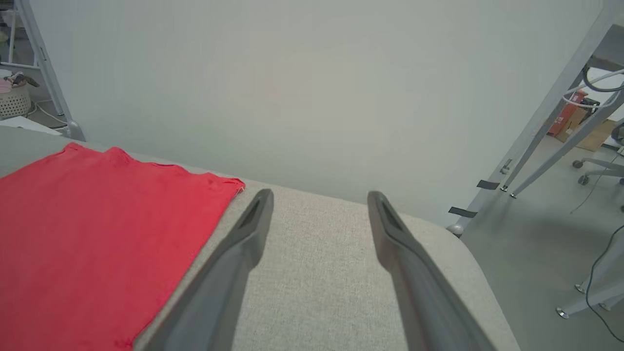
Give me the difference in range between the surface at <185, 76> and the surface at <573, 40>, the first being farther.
Close to 18.7 centimetres.
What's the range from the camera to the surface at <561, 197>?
Its depth is about 153.4 centimetres.
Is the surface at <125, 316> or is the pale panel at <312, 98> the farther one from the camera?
The pale panel at <312, 98> sits farther back.
